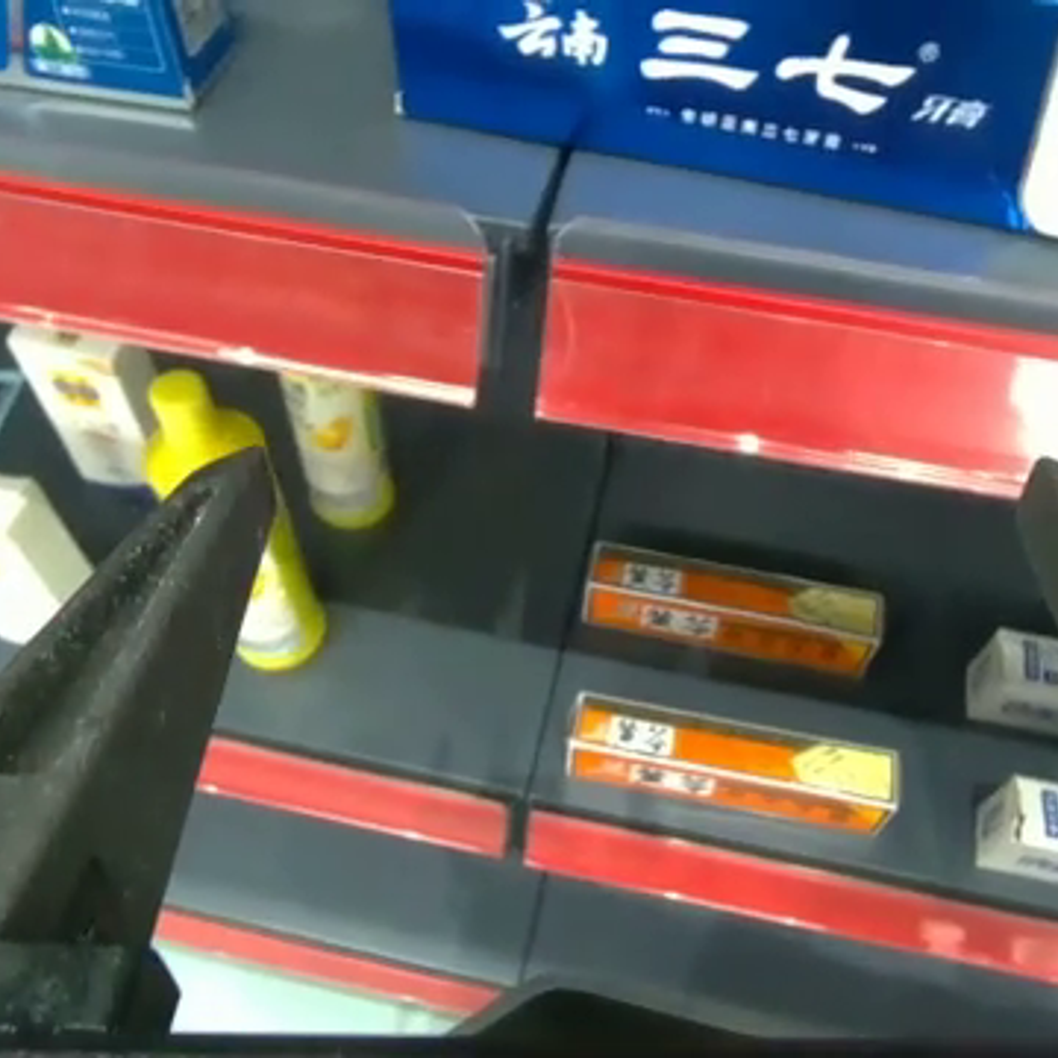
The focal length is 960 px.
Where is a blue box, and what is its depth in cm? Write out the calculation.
Position in the image: (868, 101)
Edge pixels: (407, 113), (1041, 113)
Span in pixels = 1041 - 407 = 634 px
Real span ≈ 15.7 cm
Depth = focal length × real span / span in pixels = 960 × 15.7 / 634 = 23.8 cm
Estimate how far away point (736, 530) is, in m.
0.680
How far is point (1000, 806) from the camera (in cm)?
55.4
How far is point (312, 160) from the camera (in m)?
0.242
